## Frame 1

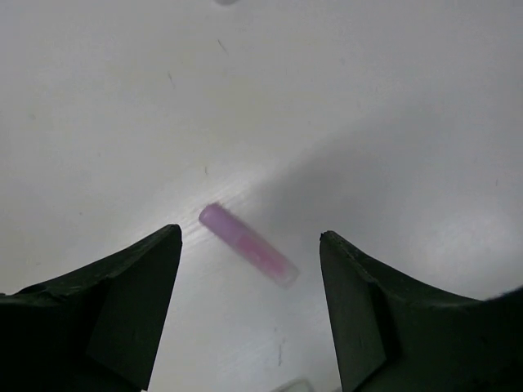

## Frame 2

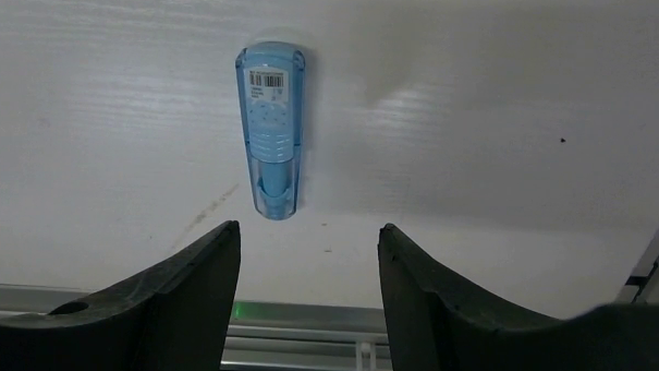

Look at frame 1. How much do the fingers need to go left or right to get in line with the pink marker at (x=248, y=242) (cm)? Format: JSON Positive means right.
{"right_cm": -0.9}
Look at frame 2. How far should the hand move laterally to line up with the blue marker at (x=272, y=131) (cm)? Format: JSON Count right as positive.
{"right_cm": -1.6}
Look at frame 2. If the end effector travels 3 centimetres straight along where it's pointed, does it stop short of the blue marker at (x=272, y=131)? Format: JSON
{"result": true}
